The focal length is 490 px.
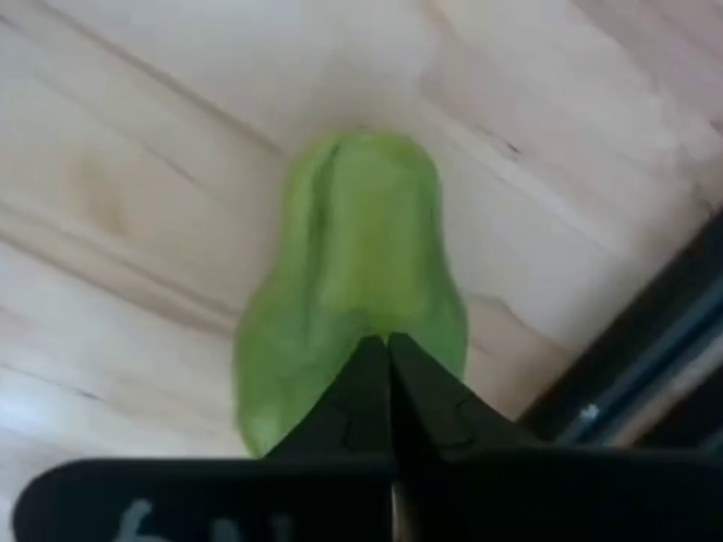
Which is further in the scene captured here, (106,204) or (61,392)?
(61,392)

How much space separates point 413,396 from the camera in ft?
0.249

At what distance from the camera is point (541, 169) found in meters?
0.163

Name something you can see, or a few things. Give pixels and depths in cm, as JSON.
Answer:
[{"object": "black frame rail", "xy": [686, 318], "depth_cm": 18.2}]

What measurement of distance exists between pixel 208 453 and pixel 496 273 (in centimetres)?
13.6

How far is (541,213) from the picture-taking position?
0.170 metres

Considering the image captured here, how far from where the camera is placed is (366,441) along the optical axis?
0.062 metres

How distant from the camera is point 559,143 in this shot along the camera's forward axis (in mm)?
160

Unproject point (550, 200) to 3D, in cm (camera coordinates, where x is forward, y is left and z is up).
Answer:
(16.9, -6.3, 2.4)

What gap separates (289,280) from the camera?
146mm

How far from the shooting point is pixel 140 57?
5.18 inches

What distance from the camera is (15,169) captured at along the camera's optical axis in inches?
5.49

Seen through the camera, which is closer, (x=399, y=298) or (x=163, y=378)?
(x=399, y=298)

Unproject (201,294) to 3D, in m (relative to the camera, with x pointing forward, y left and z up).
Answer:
(0.166, 0.056, -0.008)

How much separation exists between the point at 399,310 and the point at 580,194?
3.24 inches

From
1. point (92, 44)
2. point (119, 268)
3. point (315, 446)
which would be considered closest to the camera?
point (315, 446)

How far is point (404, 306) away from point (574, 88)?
8.7 cm
